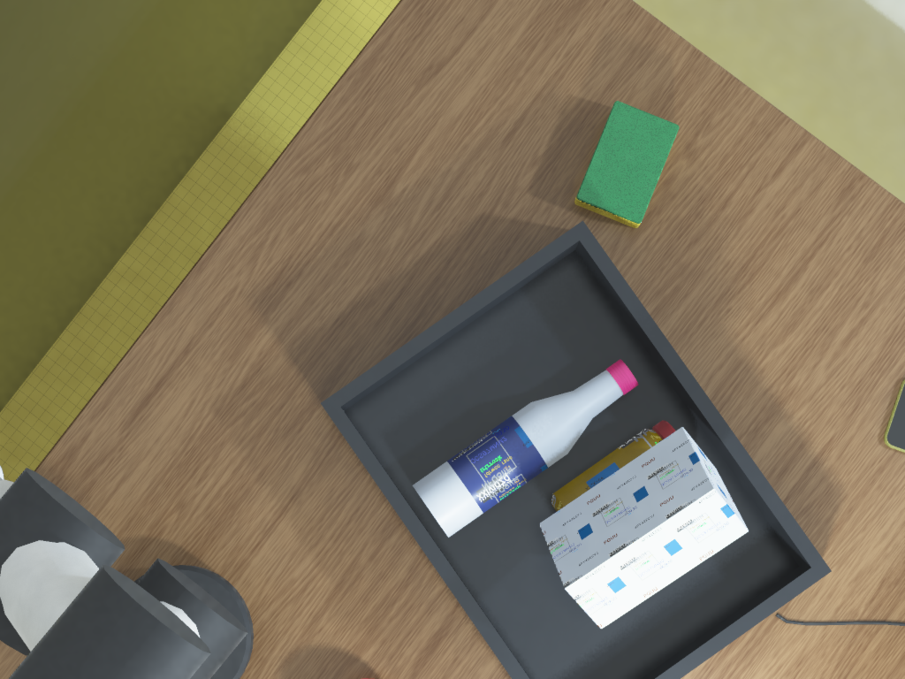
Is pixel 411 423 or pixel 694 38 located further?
pixel 694 38

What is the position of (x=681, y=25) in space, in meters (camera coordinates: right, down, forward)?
(0.293, -0.402, 2.854)

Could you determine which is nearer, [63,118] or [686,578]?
[686,578]

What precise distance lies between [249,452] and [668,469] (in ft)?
1.366

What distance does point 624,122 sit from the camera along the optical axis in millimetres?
2142

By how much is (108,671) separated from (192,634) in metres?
0.091

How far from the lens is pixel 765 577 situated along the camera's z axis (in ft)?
7.022

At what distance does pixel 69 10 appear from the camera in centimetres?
211.6

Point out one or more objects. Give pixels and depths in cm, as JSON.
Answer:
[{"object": "box", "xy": [642, 528], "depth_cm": 197.4}]

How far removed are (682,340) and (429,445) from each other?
26.6 centimetres

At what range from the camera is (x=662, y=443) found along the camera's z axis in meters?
2.037

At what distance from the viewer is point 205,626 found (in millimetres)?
1940

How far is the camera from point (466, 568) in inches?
84.27

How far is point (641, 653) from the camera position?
2.134 meters

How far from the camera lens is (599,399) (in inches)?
83.07

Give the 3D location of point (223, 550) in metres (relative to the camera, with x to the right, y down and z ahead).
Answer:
(-0.220, 0.203, 2.144)

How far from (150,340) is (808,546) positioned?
658 mm

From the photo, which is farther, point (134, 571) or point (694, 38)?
point (694, 38)
